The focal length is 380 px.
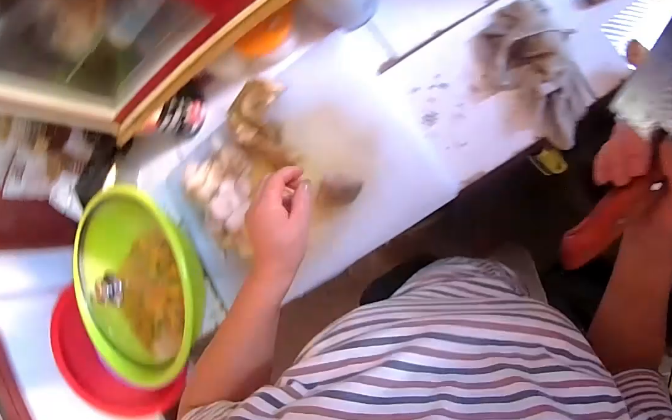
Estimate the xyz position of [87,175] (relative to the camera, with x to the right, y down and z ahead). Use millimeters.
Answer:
(-530, -69, 678)

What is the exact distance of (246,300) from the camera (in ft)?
1.303

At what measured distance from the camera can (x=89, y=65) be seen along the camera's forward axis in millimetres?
590

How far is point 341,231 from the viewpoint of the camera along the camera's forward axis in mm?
520

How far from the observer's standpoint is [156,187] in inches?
26.85

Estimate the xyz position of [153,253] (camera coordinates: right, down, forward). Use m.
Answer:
(-0.341, 0.083, 0.648)

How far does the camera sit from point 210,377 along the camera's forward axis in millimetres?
371

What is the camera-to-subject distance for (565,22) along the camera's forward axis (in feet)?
1.332

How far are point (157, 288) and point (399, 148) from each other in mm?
490

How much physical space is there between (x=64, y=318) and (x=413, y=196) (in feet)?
5.393

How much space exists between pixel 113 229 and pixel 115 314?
184mm

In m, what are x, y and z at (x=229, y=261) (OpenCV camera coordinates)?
(-0.176, 0.086, 0.608)

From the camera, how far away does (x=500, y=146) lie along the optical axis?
457 mm

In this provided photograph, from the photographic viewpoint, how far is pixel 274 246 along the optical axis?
15.61 inches

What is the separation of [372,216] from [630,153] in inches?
13.75

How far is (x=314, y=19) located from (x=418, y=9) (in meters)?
0.160

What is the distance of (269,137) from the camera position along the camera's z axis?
523 mm
